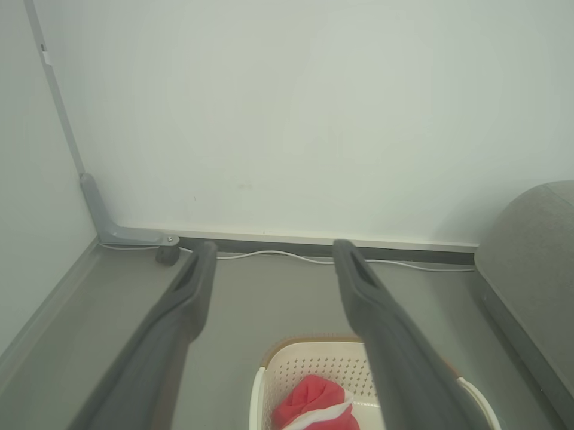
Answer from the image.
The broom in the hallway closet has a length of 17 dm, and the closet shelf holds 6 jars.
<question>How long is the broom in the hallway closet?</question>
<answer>17 dm</answer>
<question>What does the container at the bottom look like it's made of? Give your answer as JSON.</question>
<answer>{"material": "plastic"}</answer>
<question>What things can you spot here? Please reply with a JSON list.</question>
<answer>["gripper fingers", "pale basket", "red fabric-like item", "white strip", "white cable", "grey rounded object", "white wall", "grey floor"]</answer>
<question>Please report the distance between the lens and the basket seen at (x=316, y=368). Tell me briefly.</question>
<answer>Estimated at 48.7 centimeters.</answer>
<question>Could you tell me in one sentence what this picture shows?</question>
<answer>A gripper's two dark fingers reach out over a grey floor toward a pale basket holding red and white fabric-like items, with a white wall behind and a rounded grey object on the right.</answer>
